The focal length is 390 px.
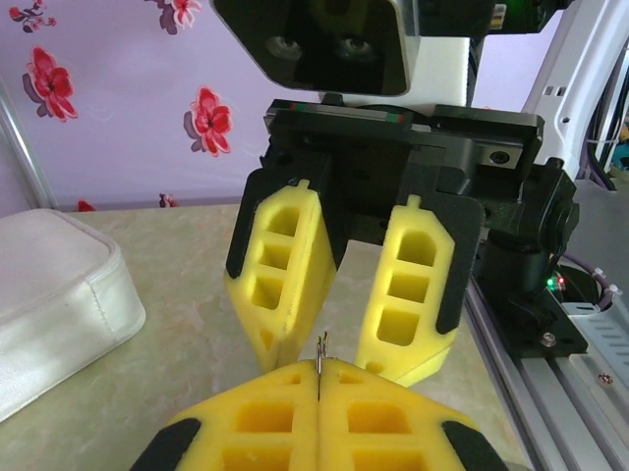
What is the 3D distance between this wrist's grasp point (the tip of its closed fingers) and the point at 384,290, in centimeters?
2.9

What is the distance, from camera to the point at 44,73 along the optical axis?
2.137 ft

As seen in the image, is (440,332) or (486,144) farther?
(486,144)

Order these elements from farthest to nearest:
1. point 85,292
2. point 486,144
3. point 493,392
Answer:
point 85,292, point 493,392, point 486,144

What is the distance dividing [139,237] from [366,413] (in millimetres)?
612

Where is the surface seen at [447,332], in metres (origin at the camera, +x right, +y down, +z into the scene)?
(0.036, 0.027, 0.105)

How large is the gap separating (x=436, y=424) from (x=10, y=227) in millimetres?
551

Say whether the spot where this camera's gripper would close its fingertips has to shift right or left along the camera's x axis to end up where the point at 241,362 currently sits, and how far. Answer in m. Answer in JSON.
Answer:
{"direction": "left", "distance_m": 0.072}

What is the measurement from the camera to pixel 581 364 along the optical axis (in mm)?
340

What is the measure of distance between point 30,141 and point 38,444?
60.7 centimetres

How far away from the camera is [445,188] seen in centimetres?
11.6

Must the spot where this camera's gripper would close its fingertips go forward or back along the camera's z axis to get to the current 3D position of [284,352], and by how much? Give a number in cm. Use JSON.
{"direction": "forward", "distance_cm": 2.4}

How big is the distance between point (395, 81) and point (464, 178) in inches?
1.41

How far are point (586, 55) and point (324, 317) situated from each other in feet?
1.122

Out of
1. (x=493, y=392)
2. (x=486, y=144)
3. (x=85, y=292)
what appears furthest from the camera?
(x=85, y=292)

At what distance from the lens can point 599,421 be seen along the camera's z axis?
0.295 meters

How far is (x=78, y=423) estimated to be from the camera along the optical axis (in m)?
0.327

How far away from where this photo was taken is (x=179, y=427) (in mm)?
62

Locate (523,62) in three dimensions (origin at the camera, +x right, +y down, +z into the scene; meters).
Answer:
(0.340, -0.282, 0.623)

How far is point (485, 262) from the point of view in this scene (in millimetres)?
410

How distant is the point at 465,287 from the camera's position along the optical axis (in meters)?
0.107

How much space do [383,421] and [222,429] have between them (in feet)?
0.099

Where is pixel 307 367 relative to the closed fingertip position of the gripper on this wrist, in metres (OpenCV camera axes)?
(-0.003, -0.001, -0.011)

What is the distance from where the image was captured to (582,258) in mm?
478

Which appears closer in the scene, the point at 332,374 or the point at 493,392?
the point at 332,374

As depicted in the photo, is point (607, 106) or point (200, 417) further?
point (607, 106)

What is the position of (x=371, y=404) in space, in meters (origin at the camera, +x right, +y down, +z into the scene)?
(0.010, 0.031, 0.071)
